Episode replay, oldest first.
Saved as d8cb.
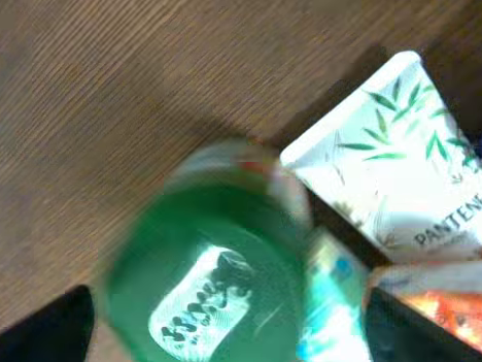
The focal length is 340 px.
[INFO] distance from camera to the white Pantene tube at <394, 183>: 15.5 centimeters
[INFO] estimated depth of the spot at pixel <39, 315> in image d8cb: 7.1 centimeters
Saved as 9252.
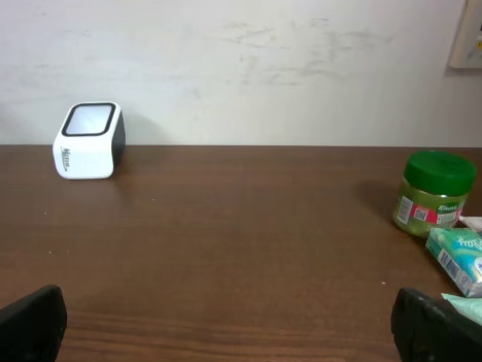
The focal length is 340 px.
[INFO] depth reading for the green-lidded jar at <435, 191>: 36.1 centimeters
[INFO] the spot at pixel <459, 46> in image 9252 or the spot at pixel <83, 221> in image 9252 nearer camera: the spot at pixel <83, 221> in image 9252
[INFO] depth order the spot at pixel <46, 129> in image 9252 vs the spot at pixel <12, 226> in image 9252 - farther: the spot at pixel <46, 129> in image 9252
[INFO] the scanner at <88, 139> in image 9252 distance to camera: 49.2 centimeters
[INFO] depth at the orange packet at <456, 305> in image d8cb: 13.6 centimeters
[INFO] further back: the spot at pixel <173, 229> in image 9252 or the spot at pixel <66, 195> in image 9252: the spot at pixel <66, 195> in image 9252
